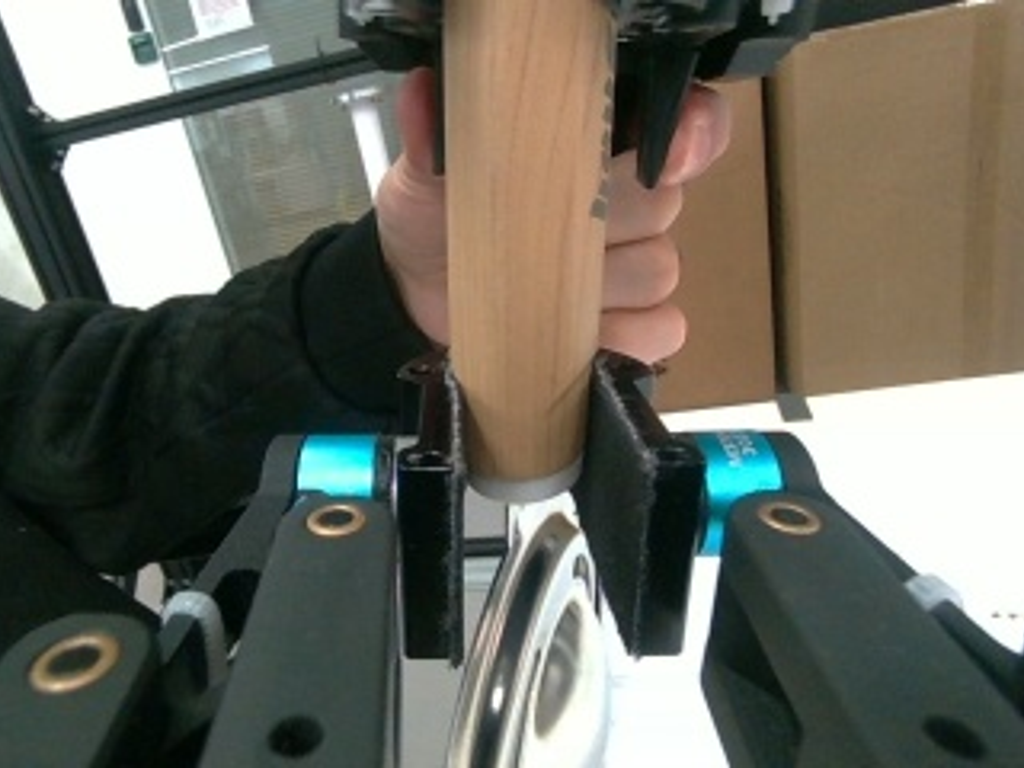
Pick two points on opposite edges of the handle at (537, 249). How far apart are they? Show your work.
Physical span ≈ 2.1 cm
Endpoints: (449, 249), (603, 249)
Span in pixels = 603 − 449 = 154 px
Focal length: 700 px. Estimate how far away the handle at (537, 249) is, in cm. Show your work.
Depth = focal length × physical span / span in pixels = 700 × 2.1 / 154 = 9.5 cm
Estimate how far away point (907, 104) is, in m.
1.496
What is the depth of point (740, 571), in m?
0.067
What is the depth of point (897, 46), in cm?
146.4
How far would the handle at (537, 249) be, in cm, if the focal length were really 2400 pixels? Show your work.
Depth = focal length × physical span / span in pixels = 2400 × 2.1 / 154 = 32.7 cm
